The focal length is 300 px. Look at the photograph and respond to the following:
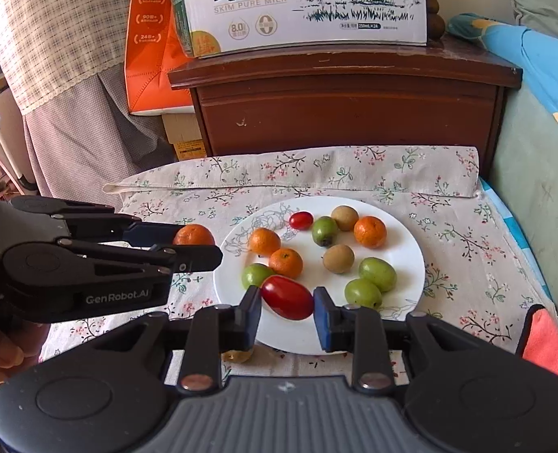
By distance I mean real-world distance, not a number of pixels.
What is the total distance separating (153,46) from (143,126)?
166mm

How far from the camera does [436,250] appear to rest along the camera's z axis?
294 mm

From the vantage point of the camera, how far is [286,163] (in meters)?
0.402

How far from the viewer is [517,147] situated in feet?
0.984

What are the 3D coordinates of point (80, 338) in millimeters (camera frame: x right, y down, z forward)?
(-213, 120, 256)

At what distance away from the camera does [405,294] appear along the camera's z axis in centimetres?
24.2

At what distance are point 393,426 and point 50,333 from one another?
1.217 ft

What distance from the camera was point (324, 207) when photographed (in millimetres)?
350

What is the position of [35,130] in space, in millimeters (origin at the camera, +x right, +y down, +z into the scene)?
(-534, -207, 474)

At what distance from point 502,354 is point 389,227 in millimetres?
265

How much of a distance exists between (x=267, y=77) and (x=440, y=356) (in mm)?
368

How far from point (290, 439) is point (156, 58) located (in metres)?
0.608

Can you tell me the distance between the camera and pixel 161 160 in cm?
64.1

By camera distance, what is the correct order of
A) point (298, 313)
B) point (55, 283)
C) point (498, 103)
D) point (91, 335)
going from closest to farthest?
point (55, 283) → point (298, 313) → point (91, 335) → point (498, 103)

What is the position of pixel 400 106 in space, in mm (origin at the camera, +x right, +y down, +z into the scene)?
(159, -158, 352)

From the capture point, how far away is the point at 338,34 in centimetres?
34.5

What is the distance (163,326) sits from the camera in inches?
3.22

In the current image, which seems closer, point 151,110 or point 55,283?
point 55,283

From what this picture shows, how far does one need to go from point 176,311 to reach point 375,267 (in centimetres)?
19.2

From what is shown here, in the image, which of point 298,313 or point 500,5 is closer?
point 298,313

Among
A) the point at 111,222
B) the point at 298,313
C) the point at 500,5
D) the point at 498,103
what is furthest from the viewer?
the point at 500,5

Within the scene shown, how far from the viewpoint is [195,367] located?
0.205 ft
